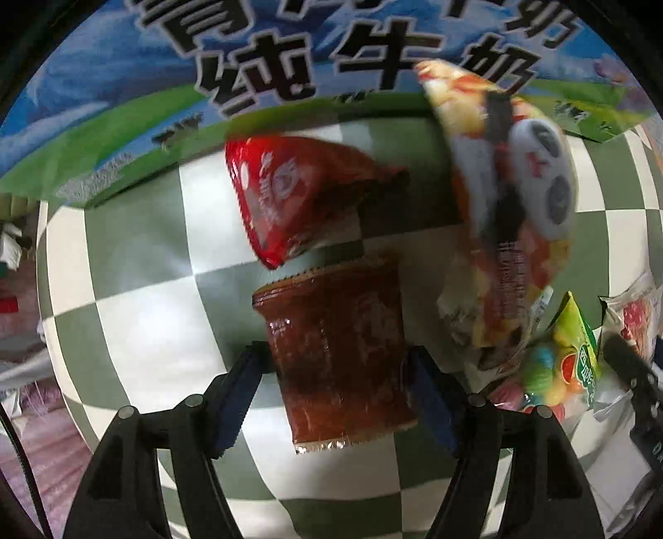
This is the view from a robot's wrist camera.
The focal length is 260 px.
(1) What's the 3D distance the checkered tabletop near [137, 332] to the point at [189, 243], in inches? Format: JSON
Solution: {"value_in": 2.4}
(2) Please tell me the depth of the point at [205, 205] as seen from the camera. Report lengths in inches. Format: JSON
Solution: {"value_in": 4.1}
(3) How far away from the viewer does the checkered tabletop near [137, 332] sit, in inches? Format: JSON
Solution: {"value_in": 4.2}
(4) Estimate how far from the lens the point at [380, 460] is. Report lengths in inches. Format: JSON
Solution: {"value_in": 4.5}
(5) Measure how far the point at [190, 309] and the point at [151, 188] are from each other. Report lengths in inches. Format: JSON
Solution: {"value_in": 2.6}
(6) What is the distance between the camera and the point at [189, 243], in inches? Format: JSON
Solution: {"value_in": 4.2}
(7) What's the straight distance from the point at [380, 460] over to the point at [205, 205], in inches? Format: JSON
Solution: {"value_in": 6.3}
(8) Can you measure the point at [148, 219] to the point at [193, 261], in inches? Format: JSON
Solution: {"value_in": 1.4}
